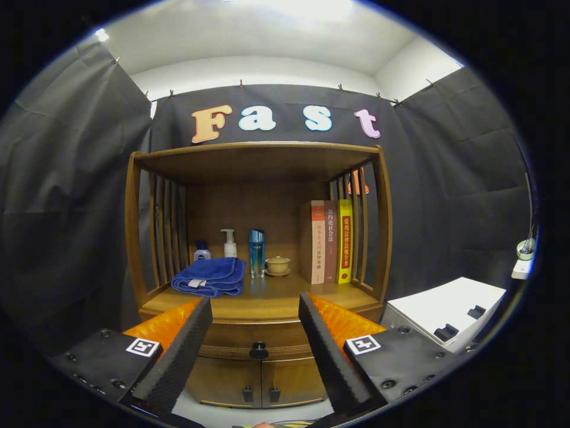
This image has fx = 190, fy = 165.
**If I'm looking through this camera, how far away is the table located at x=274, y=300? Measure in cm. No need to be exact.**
about 44cm

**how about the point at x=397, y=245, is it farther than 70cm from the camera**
yes

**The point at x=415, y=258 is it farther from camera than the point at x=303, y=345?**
yes

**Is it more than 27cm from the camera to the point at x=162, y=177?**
yes

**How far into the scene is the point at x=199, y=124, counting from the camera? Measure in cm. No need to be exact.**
about 109cm

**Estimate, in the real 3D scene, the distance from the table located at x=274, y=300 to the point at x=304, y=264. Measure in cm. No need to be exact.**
about 24cm

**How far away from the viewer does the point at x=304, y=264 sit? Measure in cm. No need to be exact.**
about 66cm

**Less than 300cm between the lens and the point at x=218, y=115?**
yes

